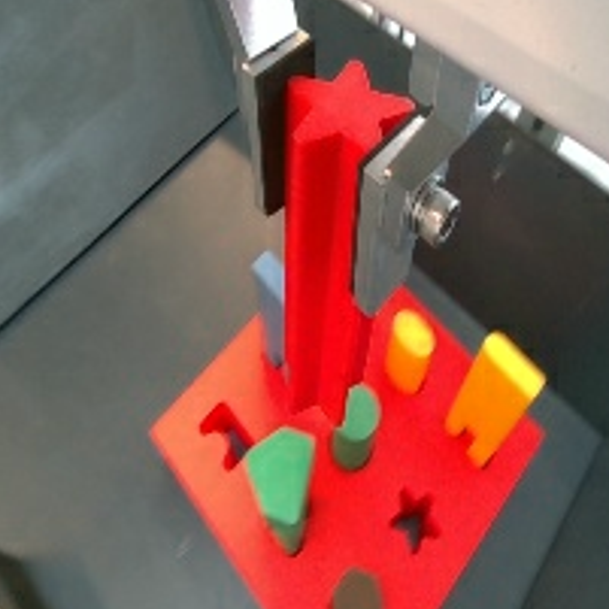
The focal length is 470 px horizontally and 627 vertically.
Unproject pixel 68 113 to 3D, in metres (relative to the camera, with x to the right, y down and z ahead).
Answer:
(-0.254, -0.154, 0.510)

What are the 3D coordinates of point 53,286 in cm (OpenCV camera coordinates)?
(-27.0, -1.5, 50.7)

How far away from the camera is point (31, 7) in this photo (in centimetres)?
49.1

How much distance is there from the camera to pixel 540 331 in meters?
0.435

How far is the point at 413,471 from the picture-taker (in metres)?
0.373

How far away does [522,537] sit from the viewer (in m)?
0.397

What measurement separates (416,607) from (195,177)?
41.8 cm

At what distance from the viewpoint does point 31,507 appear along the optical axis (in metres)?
0.414

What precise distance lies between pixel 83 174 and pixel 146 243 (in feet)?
0.287

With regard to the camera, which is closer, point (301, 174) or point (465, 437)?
point (301, 174)

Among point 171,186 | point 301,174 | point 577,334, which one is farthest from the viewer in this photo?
point 171,186

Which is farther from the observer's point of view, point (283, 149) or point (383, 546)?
point (383, 546)

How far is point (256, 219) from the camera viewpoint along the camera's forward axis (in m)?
0.539

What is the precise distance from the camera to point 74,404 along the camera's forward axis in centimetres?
45.3

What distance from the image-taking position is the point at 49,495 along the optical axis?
418 mm

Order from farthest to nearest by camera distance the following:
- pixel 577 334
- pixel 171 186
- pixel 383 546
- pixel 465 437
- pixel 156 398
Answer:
pixel 171 186
pixel 156 398
pixel 577 334
pixel 465 437
pixel 383 546

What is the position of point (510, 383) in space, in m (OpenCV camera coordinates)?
(0.131, 0.038, 0.298)

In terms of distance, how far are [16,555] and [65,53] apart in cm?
37.9

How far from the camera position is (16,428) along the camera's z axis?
44.3cm

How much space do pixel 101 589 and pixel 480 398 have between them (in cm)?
32.5

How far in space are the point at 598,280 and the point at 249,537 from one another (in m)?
0.314

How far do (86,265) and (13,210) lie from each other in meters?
0.079

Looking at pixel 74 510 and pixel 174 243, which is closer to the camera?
pixel 74 510
